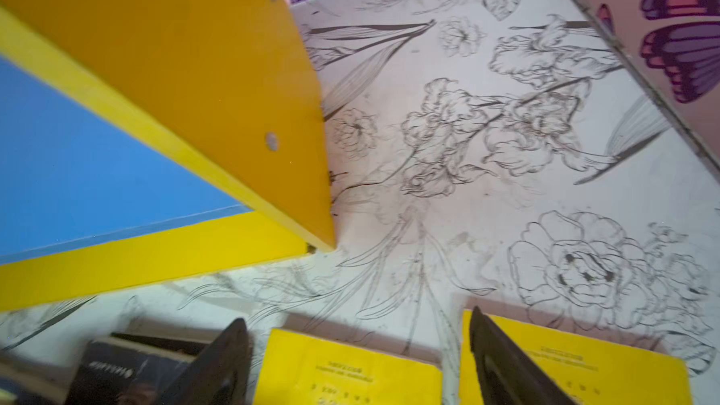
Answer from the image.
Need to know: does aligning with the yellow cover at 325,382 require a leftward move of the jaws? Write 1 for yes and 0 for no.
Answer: 1
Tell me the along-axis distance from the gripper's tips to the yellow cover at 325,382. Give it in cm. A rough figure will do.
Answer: roughly 6 cm
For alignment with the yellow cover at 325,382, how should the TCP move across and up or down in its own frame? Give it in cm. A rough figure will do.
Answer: 3 cm to the left and 15 cm down
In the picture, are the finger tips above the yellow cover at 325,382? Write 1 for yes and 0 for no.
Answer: 1
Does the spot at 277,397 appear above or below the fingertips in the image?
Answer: below
